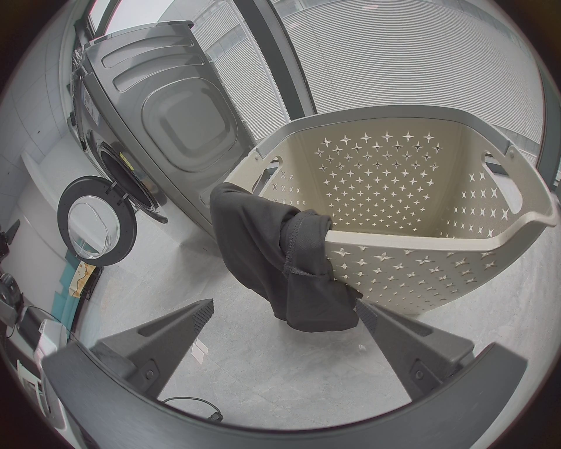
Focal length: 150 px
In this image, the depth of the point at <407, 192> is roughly twenty-eight centimetres.
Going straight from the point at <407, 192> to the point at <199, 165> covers fifty-two centimetres.
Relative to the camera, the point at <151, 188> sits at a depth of thirty-one centimetres.
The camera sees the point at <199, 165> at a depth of thirty-seven centimetres.
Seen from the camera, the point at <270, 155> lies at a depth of twenty-six centimetres.
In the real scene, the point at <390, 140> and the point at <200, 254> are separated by eighty-three centimetres, point to point.
